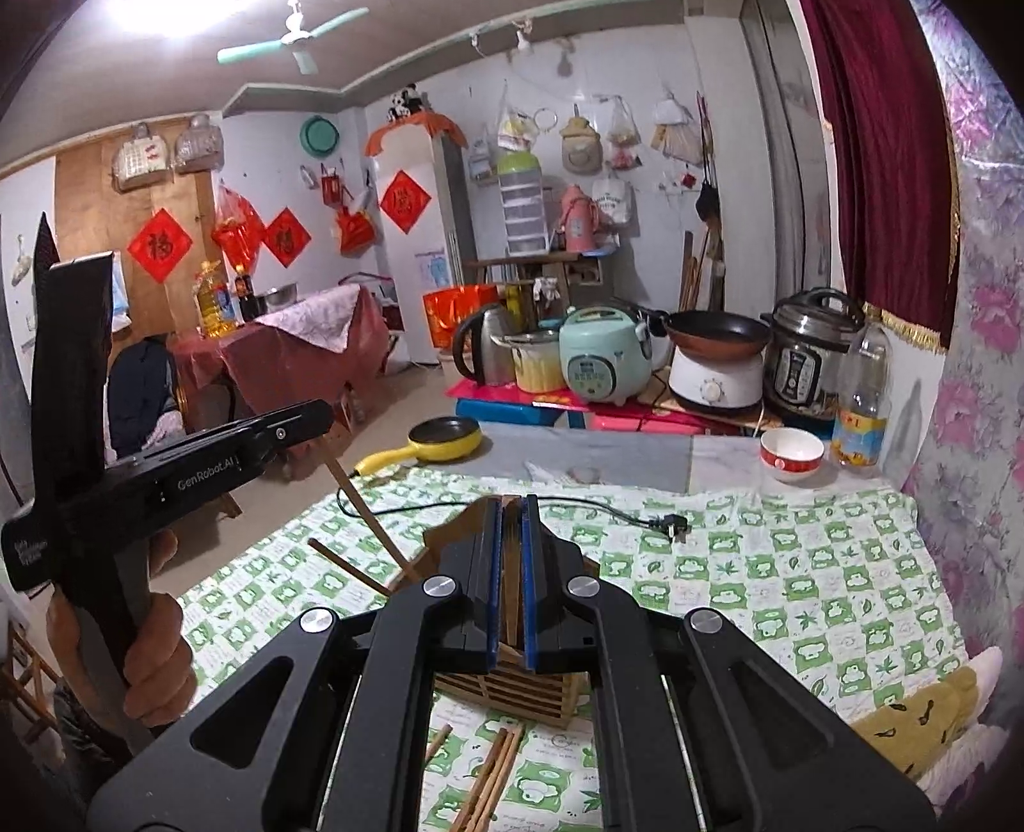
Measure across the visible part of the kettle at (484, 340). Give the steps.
True size ≈ 23.0 cm
Edges: (481, 385), (487, 305)
Apparent size = √((487 − 481)² + (385 − 305)²) = 80 px
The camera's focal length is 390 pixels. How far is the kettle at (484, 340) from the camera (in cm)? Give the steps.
Distance from the camera = focal length × true size ÷ apparent size = 390 × 23.0 ÷ 80 = 112.1 cm
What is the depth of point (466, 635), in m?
0.068
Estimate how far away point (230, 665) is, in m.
0.284
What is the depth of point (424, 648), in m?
0.060
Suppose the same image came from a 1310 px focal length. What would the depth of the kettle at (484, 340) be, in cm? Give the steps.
Distance from the camera = focal length × true size ÷ apparent size = 1310 × 23.0 ÷ 80 = 376.6 cm
